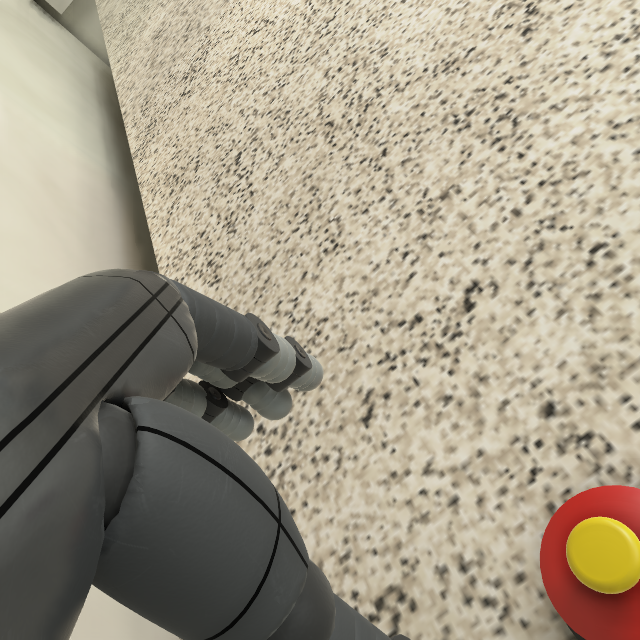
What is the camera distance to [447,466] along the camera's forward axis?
1.178 ft

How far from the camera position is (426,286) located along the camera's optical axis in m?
0.44

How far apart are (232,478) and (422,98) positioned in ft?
1.76

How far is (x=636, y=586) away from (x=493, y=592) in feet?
0.30

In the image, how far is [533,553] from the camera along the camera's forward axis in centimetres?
30.5

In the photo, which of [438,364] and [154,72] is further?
[154,72]

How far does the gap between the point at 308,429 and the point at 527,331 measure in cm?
17.5

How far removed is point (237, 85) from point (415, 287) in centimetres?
54.2

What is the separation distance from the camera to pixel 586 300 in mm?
354

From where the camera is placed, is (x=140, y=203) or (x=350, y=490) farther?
(x=140, y=203)

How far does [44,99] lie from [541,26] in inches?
50.03

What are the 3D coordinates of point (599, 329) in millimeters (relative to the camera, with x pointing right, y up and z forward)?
(161, -5, 340)

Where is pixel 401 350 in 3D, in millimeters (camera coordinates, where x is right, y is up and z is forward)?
(59, -22, 425)

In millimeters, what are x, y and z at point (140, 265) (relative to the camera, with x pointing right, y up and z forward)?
(-350, 106, 1152)

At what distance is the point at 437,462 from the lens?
0.36m

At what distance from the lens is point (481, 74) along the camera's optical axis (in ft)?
1.69

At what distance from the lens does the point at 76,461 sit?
6.4 cm

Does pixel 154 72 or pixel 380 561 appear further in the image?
pixel 154 72

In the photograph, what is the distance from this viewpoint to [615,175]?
1.253ft

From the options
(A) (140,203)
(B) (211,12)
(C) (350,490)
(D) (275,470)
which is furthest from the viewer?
(A) (140,203)

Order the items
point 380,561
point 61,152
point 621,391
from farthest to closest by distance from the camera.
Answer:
1. point 61,152
2. point 380,561
3. point 621,391

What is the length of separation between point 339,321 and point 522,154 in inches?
7.41

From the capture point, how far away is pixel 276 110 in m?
0.73
